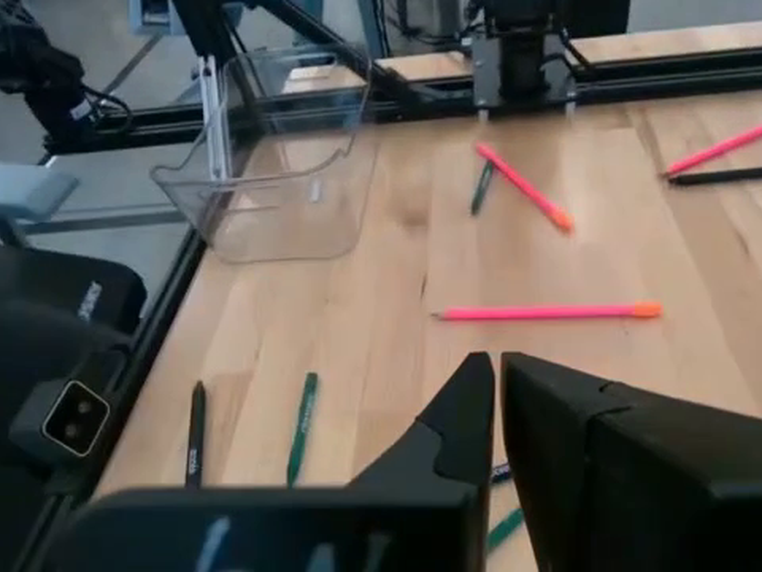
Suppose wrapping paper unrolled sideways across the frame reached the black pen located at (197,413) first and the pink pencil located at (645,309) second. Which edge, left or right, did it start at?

Left

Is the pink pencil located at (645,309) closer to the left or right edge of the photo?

Right

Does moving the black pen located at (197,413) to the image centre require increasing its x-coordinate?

Yes

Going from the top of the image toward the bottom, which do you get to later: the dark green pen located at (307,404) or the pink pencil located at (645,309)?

The dark green pen

